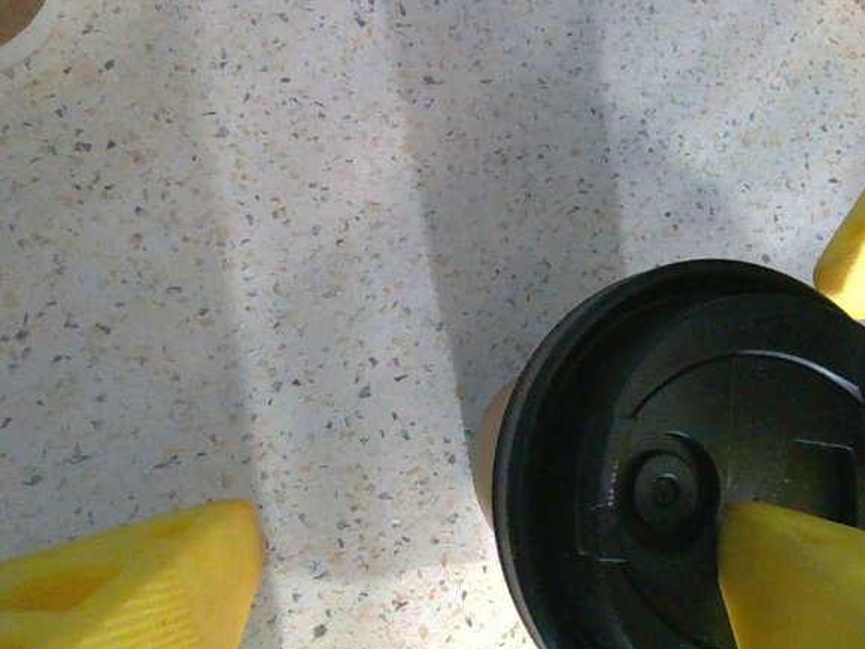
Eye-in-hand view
In image space from the wrist cam, does the gripper go up or down toward the black lid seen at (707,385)? Format: JSON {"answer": "up"}
How far must I push the gripper forward so the fingertips line up with the black lid, in metres? Format: JSON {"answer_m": 0.015}
How far apart sideways are the gripper tips and the black lid, and in what direction, in metres? Format: JSON Positive means right. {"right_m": 0.037}
